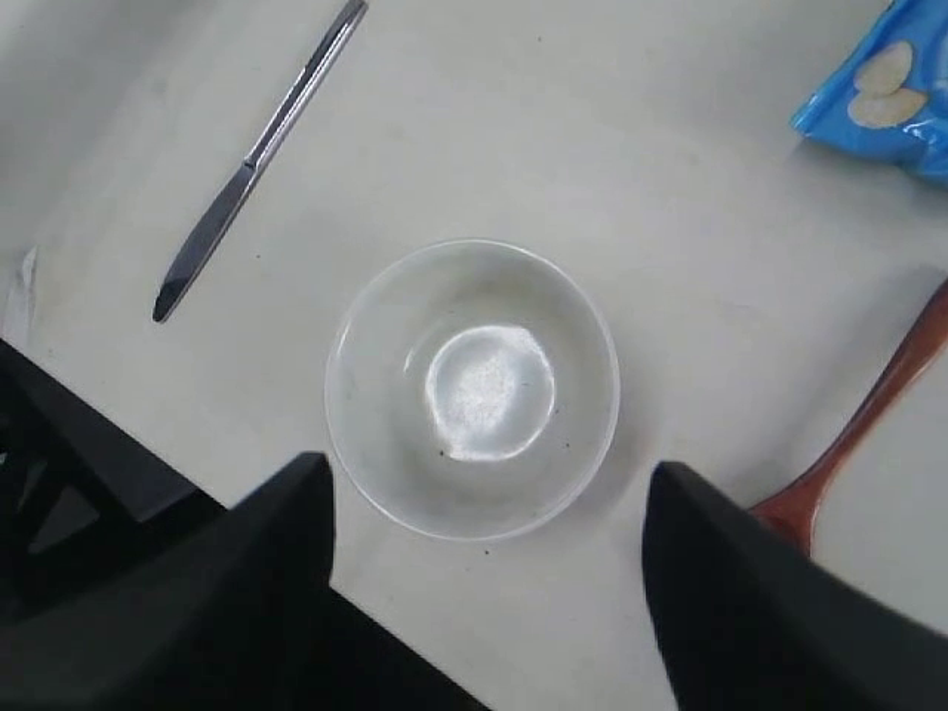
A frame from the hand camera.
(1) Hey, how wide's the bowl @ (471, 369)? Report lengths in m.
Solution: 0.125
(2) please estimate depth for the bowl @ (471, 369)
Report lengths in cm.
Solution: 35.2
